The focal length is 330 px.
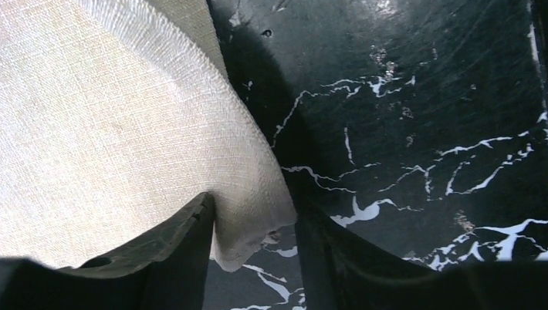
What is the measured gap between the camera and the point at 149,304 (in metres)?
0.065

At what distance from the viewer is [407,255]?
0.156 meters

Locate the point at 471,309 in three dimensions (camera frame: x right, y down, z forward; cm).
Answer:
(2.1, 1.6, 3.5)

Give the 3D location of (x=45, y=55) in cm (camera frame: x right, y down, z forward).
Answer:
(-9.6, -4.2, 13.5)

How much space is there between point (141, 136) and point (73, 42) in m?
0.047

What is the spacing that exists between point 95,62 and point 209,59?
0.052 m

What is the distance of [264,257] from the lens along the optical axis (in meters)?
0.164

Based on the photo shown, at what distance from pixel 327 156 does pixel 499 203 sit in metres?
0.075

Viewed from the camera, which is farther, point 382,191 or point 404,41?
point 382,191

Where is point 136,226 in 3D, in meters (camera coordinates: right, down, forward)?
(-0.067, 0.035, 0.158)

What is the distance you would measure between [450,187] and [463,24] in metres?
0.064

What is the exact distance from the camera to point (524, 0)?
0.119 meters

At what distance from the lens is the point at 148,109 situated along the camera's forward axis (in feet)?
0.452

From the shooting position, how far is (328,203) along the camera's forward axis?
0.151 metres

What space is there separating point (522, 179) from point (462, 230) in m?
0.031

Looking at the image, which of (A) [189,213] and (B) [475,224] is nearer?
(A) [189,213]

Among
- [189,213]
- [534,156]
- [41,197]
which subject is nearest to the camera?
[189,213]

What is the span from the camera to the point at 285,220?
14.4cm

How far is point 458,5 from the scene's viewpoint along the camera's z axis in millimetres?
121

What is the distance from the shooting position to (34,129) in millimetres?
147

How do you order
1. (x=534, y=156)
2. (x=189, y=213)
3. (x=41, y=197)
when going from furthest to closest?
(x=41, y=197) → (x=534, y=156) → (x=189, y=213)

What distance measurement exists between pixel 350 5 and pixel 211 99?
0.062 meters
